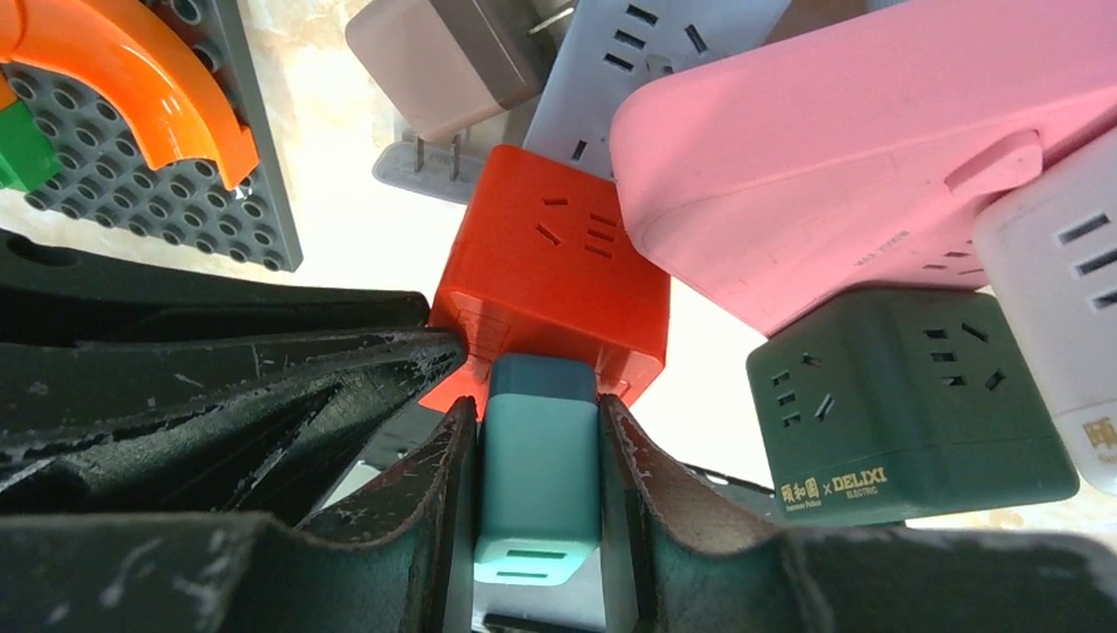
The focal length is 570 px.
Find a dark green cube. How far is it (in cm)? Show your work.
Location: (909, 429)
Endpoints: (895, 289), (924, 515)
Size in the image = sqrt((924 - 895)^2 + (515 - 289)^2) = 228 px
Actual size: about 5.3 cm
Distance from the camera = focal length * actual size / size in the image = 570 * 5.3 / 228 = 13.2 cm
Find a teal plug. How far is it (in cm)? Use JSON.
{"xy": [540, 501], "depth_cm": 10.0}
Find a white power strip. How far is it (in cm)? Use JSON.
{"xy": [1045, 234], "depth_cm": 10.3}
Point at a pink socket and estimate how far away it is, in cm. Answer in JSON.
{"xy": [816, 157], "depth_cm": 10.1}
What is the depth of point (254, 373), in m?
0.119
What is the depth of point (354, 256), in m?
0.243
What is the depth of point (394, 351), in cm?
13.6
